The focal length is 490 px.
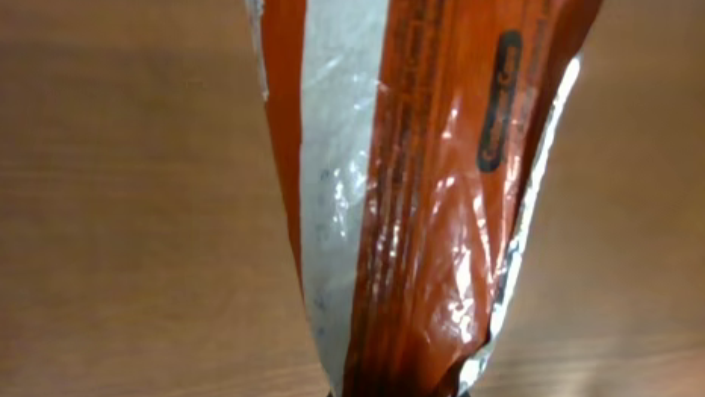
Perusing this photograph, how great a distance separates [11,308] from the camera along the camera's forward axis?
35.0 centimetres

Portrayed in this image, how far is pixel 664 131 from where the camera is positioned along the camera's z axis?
47.2 centimetres

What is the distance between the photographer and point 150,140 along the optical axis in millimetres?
370

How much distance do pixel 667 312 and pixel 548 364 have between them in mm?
147

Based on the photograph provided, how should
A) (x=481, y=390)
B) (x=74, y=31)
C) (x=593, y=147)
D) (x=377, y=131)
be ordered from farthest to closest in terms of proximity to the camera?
(x=593, y=147) → (x=481, y=390) → (x=74, y=31) → (x=377, y=131)

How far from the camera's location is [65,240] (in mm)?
357

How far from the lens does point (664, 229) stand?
0.468 metres

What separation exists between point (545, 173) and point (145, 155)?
334mm

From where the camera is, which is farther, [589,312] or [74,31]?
[589,312]

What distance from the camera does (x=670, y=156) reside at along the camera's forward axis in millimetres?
472

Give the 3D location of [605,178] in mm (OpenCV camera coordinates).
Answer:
(247, -20, 454)

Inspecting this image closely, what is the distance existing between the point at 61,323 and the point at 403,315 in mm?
357

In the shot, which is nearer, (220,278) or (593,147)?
(220,278)

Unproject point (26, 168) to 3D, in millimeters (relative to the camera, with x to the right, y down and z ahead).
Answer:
(-218, -20, 353)

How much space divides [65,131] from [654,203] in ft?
1.693

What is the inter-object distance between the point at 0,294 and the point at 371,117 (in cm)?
37.1

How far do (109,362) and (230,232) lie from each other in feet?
0.387

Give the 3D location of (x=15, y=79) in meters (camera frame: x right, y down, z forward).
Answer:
(-0.227, -0.081, 0.353)

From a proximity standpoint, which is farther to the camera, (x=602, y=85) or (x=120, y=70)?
(x=602, y=85)

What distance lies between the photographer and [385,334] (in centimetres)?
6.9

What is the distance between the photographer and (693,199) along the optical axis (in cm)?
47.8

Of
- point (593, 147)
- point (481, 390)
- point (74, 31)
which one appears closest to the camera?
point (74, 31)

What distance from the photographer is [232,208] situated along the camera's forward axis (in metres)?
0.380
